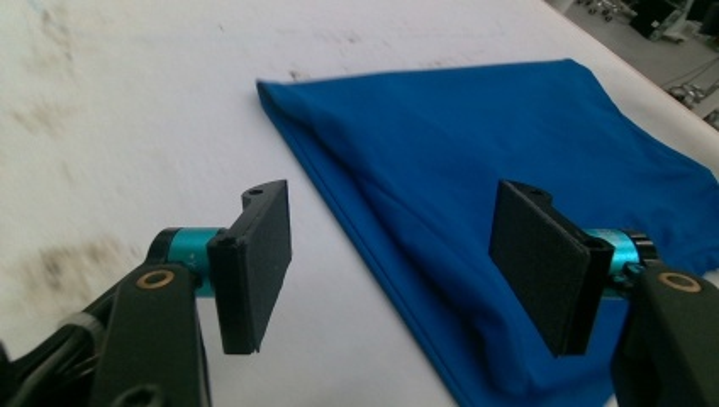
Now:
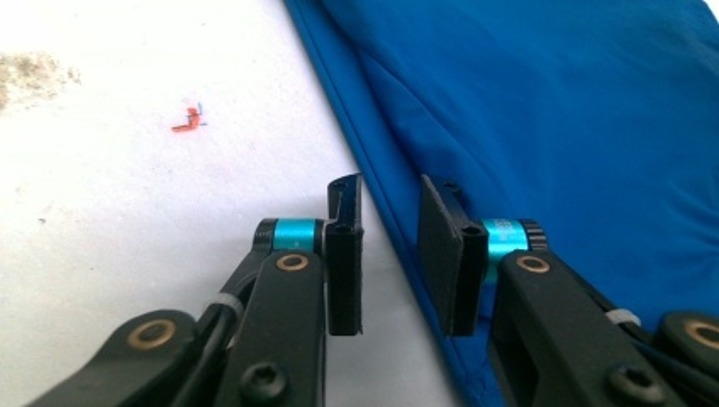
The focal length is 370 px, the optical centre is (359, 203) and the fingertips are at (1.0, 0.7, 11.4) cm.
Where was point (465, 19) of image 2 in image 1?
[424, 124]
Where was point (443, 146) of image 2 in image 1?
[442, 256]
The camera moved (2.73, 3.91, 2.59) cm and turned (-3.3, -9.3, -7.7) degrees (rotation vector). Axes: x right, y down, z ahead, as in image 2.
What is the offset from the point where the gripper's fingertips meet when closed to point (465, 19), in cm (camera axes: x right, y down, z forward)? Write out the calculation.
Match in image 1: (424, 124)
Lens distortion: small
Corrected for the turn = (424, 124) rotated by (3.3, 9.3, 7.7) degrees = (502, 111)
Shift in y = 111 - 19 = 92 px
Pixels from centre = 111 - 203 = -92 px
Depth = (focal length · move down - pixels from centre · move ahead) / shift = (370 · 3.91 - (-92) · 2.59) / 92 = (1446.7 - (-238.28)) / 92 = 1684.98 / 92 = 18.3 cm
Right of the camera = (x - centre x) · depth / focal length = (465 - 359) · 18.3 / 370 = 5.2 cm
Down from the camera = (y - centre y) · depth / focal length = (19 - 203) · 18.3 / 370 = -9.1 cm
From the fingertips = (right, down, depth) - fingertips = (5.2, -9.1, 18.3) - (1.0, 0.7, 11.4) = (4.2, -9.8, 6.9) cm
Between the fingers? no
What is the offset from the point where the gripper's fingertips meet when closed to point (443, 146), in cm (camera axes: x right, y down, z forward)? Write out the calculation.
Match in image 1: (442, 256)
Lens distortion: small
Corrected for the turn = (442, 256) rotated by (3.3, 9.3, 7.7) degrees = (500, 252)
Shift in y = 252 - 146 = 106 px
Pixels from centre = 252 - 203 = 49 px
Depth = (focal length · move down - pixels from centre · move ahead) / shift = (370 · 3.91 - 49 · 2.59) / 106 = (1446.7 - 126.91) / 106 = 1319.79 / 106 = 12.5 cm
Right of the camera = (x - centre x) · depth / focal length = (443 - 359) · 12.5 / 370 = 2.8 cm
Down from the camera = (y - centre y) · depth / focal length = (146 - 203) · 12.5 / 370 = -1.9 cm
From the fingertips = (right, down, depth) - fingertips = (2.8, -1.9, 12.5) - (1.0, 0.7, 11.4) = (1.8, -2.6, 1.1) cm
Between the fingers? no
